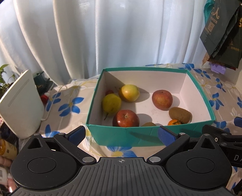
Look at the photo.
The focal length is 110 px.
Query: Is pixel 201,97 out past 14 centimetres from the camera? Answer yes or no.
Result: Yes.
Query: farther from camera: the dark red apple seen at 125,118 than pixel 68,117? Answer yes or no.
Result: No.
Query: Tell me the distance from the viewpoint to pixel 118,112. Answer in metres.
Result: 0.287 metres.
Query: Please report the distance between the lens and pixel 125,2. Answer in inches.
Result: 12.4 inches.
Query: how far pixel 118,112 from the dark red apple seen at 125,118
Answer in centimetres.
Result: 2.6 centimetres.
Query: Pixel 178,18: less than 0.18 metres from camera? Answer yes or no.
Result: No.
